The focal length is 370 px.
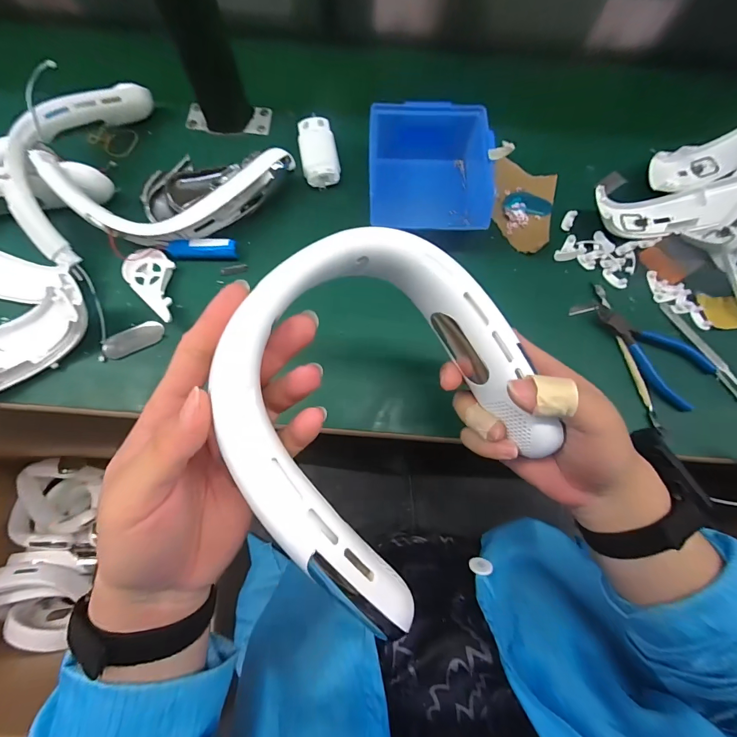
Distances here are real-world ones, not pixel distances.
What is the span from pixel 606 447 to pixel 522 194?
0.299 m

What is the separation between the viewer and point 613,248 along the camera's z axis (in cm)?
38.7

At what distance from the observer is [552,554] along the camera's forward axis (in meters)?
0.367

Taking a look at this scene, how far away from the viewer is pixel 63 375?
0.342 metres

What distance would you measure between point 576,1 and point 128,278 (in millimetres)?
1961

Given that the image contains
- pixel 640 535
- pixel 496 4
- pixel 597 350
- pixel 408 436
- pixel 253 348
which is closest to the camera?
pixel 253 348

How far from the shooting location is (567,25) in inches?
57.81

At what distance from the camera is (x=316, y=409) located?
18.8cm

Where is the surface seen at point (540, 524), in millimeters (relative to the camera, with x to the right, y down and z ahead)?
(178, 162, 385)

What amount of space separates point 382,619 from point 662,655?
9.49 inches

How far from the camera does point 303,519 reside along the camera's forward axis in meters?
0.174

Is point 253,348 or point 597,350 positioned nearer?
point 253,348

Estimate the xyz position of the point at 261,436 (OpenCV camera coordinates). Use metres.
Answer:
(-0.049, 0.031, 0.171)

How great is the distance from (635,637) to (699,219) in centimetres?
39.1

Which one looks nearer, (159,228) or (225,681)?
(225,681)

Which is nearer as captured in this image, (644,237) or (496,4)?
(644,237)

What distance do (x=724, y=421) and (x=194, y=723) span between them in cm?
48.2

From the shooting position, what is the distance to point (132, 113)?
0.404 metres

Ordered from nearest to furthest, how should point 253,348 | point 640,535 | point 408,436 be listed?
point 253,348
point 640,535
point 408,436

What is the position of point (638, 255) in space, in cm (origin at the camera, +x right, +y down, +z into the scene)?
(27.9, -11.7, 38.5)

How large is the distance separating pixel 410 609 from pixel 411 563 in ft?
0.512

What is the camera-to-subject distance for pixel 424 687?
24.9cm

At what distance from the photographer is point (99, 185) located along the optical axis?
375 millimetres
